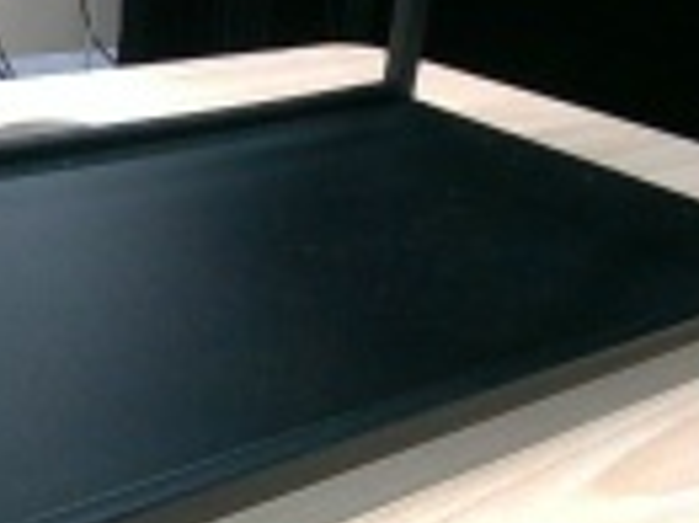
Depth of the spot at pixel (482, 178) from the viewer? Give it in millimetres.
That's 403 mm.

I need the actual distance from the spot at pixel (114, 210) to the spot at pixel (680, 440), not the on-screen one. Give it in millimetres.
About 160 mm.

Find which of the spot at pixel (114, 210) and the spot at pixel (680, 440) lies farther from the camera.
The spot at pixel (114, 210) is further.

